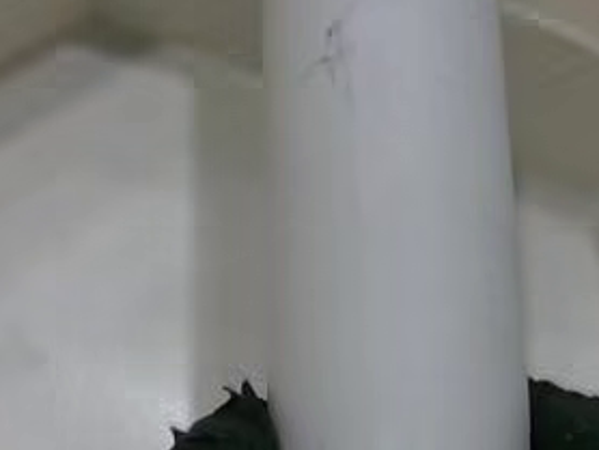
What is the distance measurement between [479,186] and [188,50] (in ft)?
0.298

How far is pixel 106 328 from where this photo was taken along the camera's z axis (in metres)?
0.149

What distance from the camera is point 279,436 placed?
92 millimetres

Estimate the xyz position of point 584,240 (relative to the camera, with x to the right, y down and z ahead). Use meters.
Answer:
(0.056, 0.003, 0.172)

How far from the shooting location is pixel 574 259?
169 millimetres

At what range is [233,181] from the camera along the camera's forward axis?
167mm

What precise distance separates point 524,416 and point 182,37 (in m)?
0.111

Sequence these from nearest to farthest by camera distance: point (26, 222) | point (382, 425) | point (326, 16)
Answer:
point (382, 425) < point (326, 16) < point (26, 222)

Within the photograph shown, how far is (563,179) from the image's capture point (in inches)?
6.95

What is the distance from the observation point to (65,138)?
0.535 feet

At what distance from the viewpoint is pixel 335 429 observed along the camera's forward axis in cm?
8.6

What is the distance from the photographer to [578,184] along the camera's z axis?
177mm

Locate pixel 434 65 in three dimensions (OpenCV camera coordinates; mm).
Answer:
(16, -18, 105)

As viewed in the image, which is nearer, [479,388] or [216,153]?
[479,388]

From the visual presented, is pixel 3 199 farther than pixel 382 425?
Yes

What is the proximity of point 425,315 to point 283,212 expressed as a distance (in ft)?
0.074

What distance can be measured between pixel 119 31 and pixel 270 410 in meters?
0.102

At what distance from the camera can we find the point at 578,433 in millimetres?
80

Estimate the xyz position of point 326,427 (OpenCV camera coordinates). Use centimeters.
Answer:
(0.3, 2.0, 8.6)

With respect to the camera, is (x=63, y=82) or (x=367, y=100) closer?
(x=367, y=100)

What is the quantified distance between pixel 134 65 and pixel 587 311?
3.86 inches

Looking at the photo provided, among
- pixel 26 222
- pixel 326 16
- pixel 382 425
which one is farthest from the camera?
pixel 26 222
